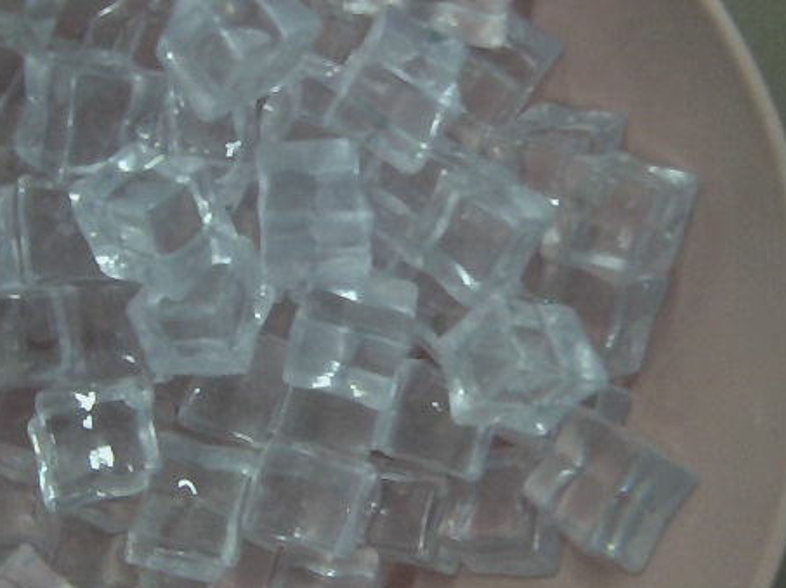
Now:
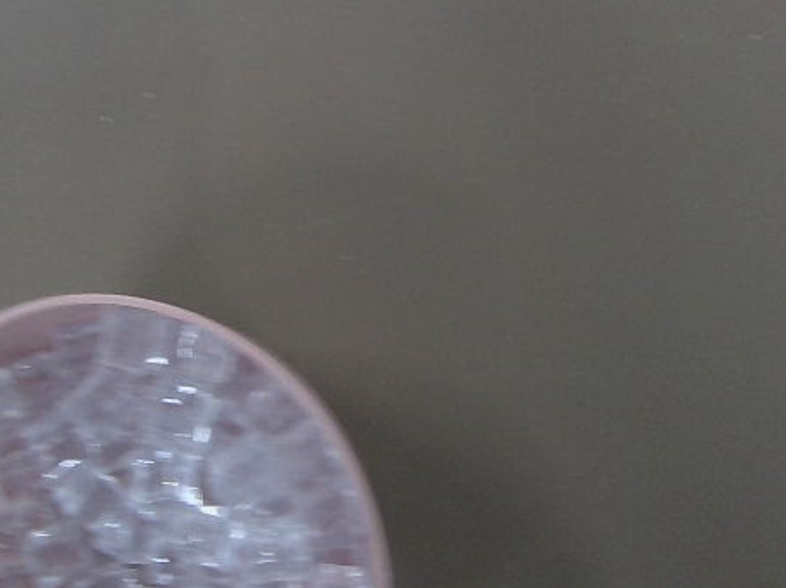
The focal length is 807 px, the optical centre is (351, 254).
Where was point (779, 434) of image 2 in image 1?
out of view
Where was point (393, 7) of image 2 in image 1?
out of view
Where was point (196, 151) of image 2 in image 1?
out of view
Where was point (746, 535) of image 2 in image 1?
out of view
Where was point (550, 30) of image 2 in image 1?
out of view
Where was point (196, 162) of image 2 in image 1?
out of view
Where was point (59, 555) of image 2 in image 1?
out of view
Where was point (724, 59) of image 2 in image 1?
out of view
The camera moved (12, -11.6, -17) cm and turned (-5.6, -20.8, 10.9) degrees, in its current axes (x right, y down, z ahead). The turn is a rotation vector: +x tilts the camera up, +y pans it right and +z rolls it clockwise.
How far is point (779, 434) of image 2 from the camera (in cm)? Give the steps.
Same point in image 1: out of view, so can't triangulate
Depth ≈ 34.6 cm
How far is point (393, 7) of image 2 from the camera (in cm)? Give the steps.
Same point in image 1: out of view, so can't triangulate
Depth ≈ 37.4 cm
